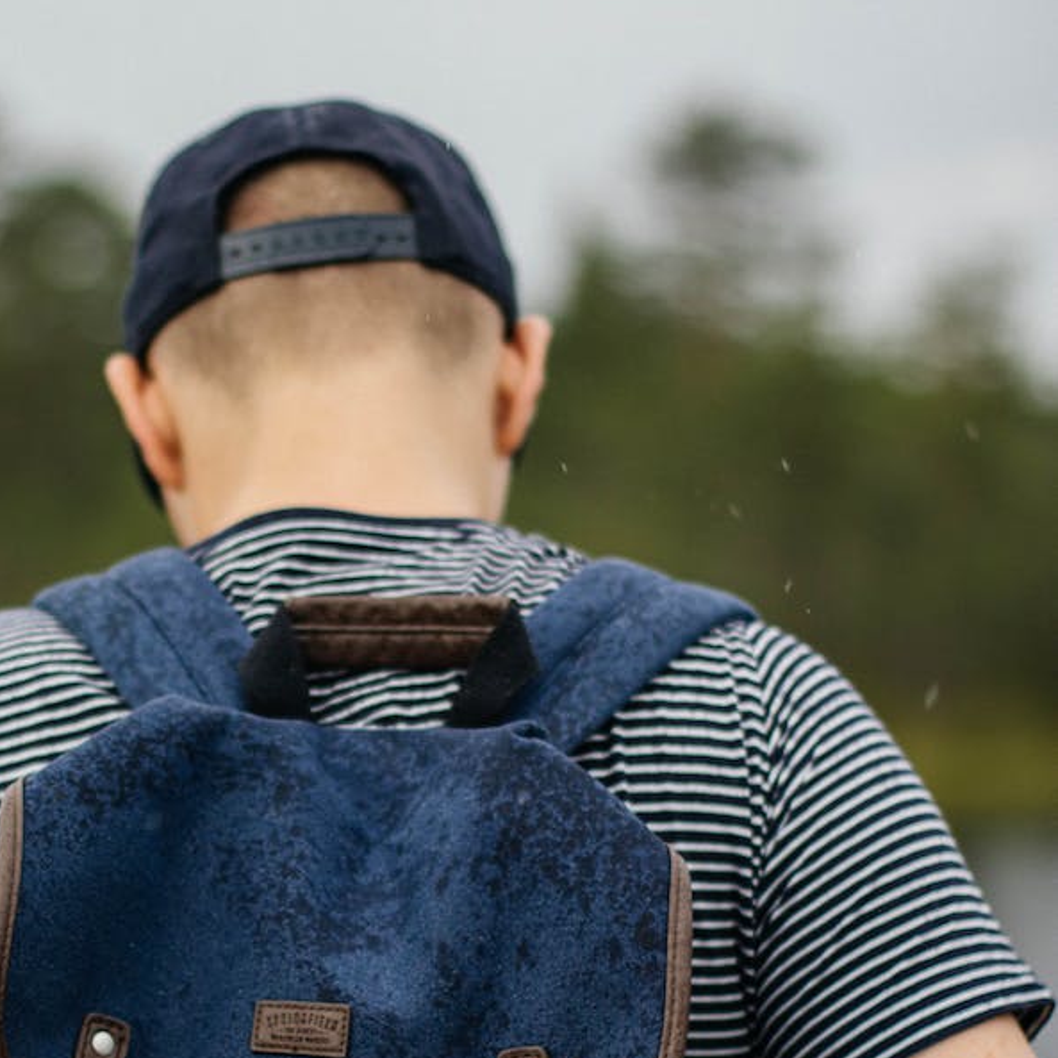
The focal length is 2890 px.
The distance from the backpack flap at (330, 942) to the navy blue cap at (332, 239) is 358 mm.
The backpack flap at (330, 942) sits 995 mm from the camera.
